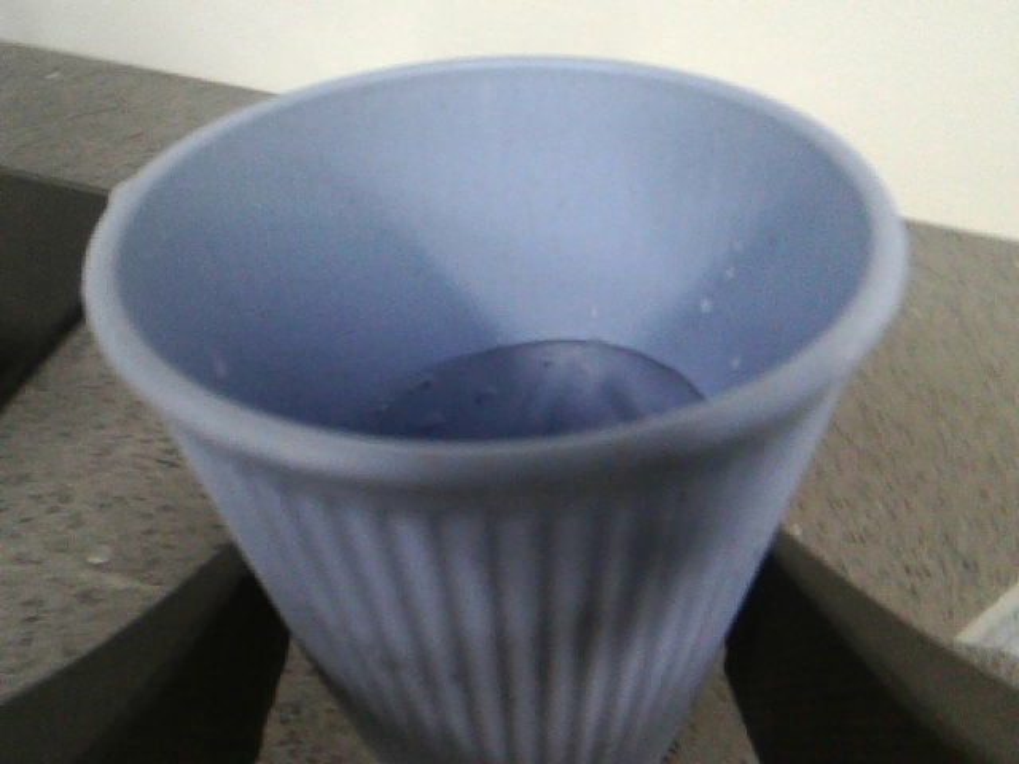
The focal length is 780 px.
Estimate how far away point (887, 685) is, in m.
0.075
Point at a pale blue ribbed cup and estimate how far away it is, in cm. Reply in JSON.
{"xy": [503, 600], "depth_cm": 6.2}
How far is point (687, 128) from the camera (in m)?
0.099
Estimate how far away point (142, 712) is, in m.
0.073
